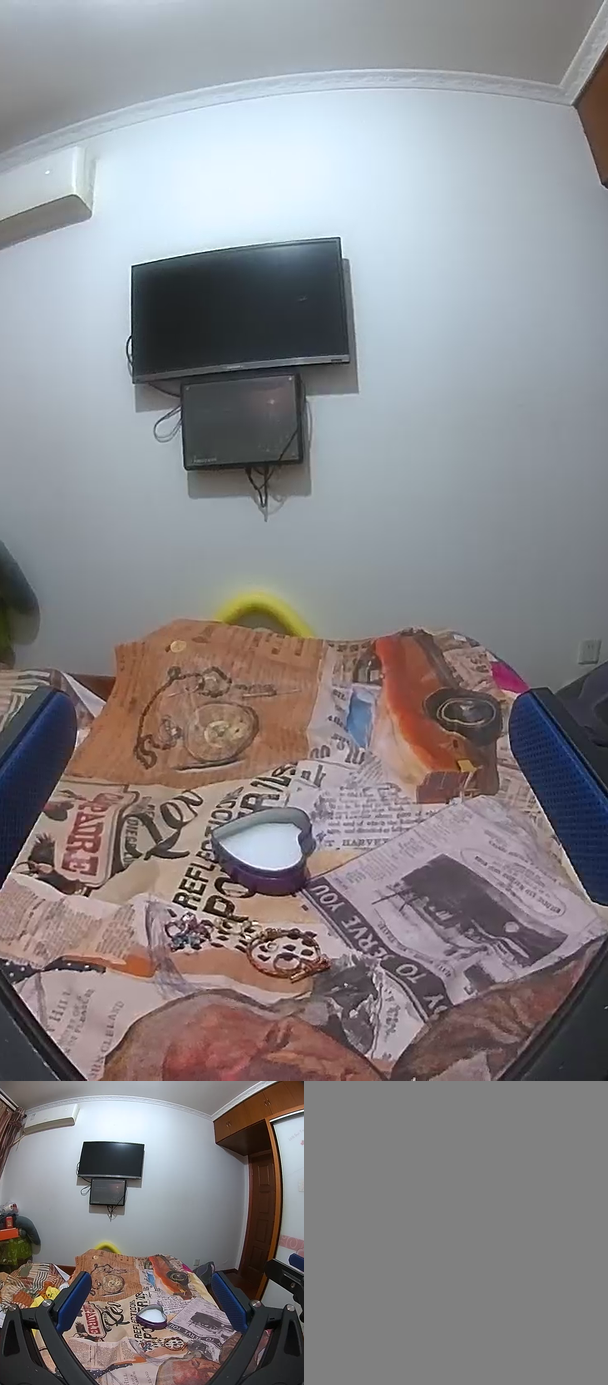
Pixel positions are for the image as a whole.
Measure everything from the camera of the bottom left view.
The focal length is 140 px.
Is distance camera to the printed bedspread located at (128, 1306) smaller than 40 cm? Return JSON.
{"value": false}
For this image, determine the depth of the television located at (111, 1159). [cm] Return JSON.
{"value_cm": 140.1}
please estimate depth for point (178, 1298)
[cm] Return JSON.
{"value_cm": 56.2}
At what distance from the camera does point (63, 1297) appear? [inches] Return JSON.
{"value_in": 2.9}
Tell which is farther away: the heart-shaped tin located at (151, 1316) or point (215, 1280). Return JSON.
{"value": "heart-shaped tin located at (151, 1316)"}
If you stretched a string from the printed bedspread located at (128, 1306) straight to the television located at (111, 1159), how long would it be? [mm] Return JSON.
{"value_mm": 1461}
